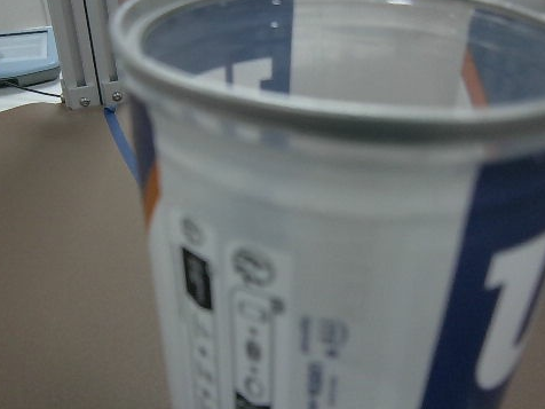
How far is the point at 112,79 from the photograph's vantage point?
53.5 centimetres

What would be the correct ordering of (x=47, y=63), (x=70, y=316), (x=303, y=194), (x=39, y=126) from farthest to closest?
(x=47, y=63) > (x=39, y=126) > (x=70, y=316) > (x=303, y=194)

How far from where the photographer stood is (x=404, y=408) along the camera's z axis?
0.266ft

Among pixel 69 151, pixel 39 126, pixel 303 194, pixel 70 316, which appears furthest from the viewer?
pixel 39 126

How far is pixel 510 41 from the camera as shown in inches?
4.02

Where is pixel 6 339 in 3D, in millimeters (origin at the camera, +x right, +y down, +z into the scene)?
(-149, 76, 299)

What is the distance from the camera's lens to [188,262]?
0.076 meters

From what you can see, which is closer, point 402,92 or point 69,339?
point 402,92

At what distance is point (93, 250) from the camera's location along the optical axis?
0.363 metres

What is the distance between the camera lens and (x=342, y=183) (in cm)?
6.2

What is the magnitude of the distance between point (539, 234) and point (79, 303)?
11.80 inches

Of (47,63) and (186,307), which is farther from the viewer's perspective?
(47,63)

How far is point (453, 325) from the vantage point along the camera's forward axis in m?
0.066

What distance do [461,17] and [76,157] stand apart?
419 millimetres

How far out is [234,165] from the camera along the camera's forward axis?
66 millimetres

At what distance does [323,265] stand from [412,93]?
0.054m

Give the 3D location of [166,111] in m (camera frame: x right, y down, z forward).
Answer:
(-0.014, -0.013, 0.071)

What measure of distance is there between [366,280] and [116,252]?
319mm

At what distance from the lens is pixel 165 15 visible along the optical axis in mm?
108

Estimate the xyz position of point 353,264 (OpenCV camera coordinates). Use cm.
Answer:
(1.0, 0.7, 6.5)

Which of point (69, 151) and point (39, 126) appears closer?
point (69, 151)

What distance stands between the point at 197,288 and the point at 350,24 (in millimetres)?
57

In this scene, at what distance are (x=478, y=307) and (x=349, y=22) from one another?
0.058 metres
